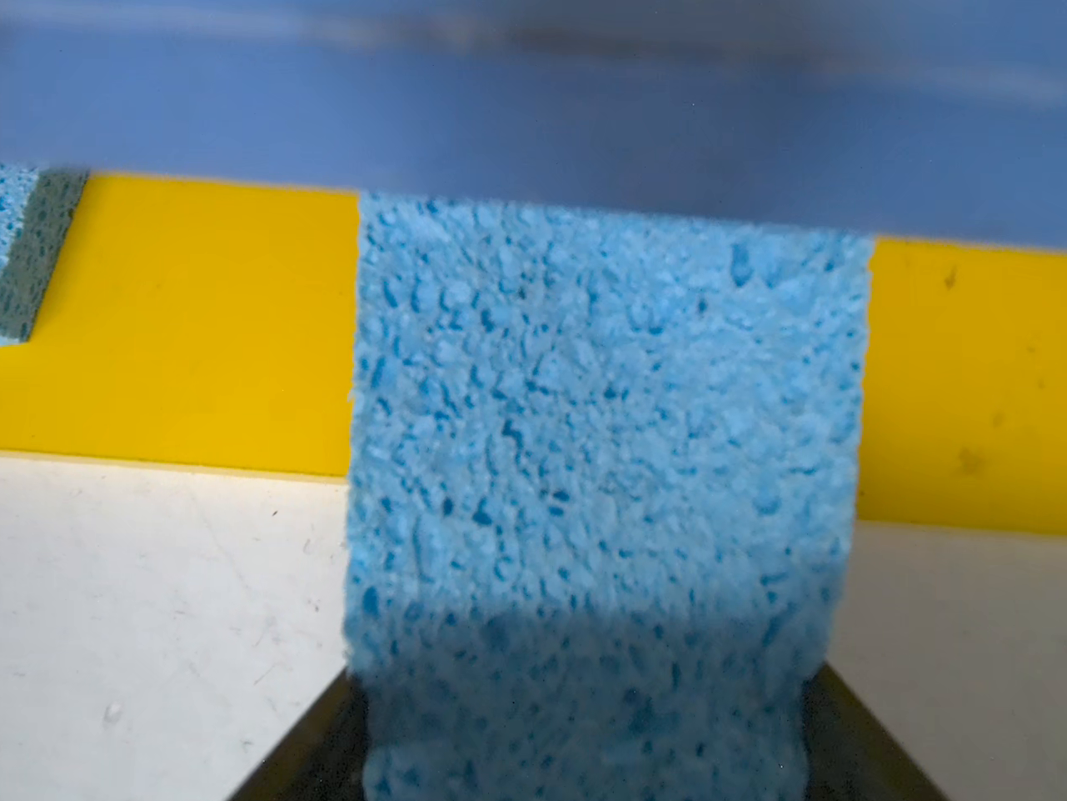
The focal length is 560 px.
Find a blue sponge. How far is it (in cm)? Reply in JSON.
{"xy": [608, 372], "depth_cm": 7.8}
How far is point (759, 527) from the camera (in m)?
0.08
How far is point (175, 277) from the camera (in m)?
0.16
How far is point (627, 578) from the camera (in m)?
0.07
